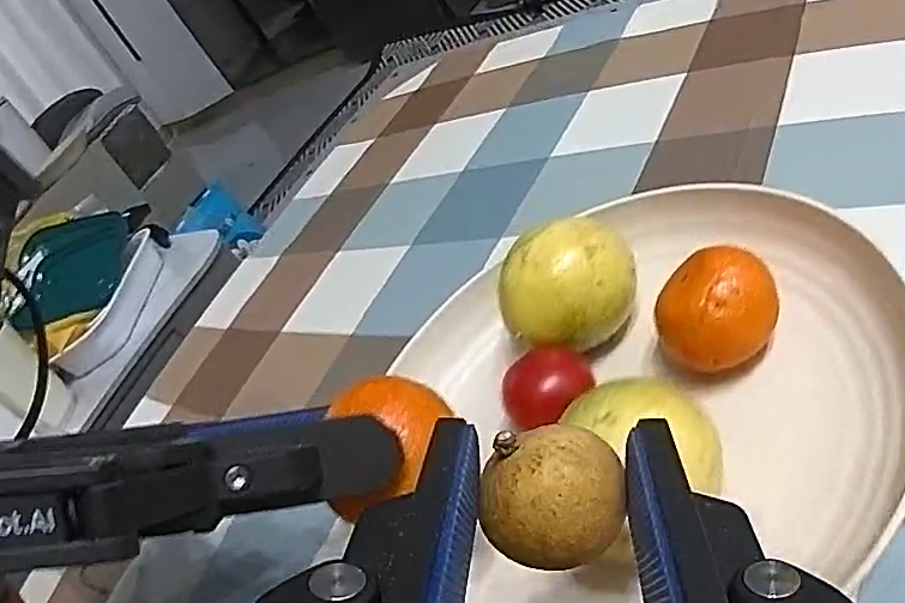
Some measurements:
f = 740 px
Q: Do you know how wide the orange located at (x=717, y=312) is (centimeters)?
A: About 4.3 centimeters
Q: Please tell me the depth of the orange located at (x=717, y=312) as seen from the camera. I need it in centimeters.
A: About 23.9 centimeters
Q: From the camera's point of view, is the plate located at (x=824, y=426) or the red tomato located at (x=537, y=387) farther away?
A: The red tomato
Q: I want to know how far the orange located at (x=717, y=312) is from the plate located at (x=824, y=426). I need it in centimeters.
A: About 5.2 centimeters
